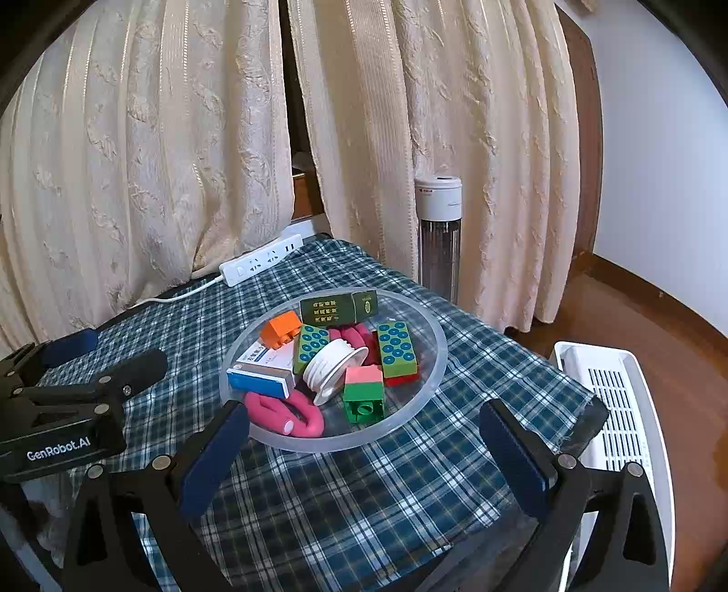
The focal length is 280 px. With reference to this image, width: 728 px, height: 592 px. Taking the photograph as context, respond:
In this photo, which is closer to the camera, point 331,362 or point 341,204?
point 331,362

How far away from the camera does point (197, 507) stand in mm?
57

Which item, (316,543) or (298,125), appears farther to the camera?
(298,125)

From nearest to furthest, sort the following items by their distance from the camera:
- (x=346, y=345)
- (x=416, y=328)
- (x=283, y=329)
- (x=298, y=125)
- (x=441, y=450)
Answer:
1. (x=441, y=450)
2. (x=346, y=345)
3. (x=283, y=329)
4. (x=416, y=328)
5. (x=298, y=125)

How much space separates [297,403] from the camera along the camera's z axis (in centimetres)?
23.7

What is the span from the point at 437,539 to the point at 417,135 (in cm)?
75.0

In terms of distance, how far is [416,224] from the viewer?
602mm

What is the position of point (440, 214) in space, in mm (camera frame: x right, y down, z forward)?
(176, -249, 612)

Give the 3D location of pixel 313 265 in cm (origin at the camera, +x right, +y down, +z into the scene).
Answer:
(-10.1, -10.6, 52.7)

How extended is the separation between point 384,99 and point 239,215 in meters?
0.371

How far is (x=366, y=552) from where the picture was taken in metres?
0.140

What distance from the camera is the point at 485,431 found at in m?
0.099

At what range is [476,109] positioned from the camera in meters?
0.594

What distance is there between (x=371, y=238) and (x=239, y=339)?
1.511 ft

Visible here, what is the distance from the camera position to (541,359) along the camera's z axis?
25.7 centimetres

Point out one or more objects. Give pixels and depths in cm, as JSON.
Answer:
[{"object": "power strip", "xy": [260, 263], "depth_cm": 53.5}, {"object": "tower appliance", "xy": [439, 237], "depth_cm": 65.9}]

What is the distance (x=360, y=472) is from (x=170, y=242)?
1.743 feet

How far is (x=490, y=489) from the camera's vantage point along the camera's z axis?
0.533 feet
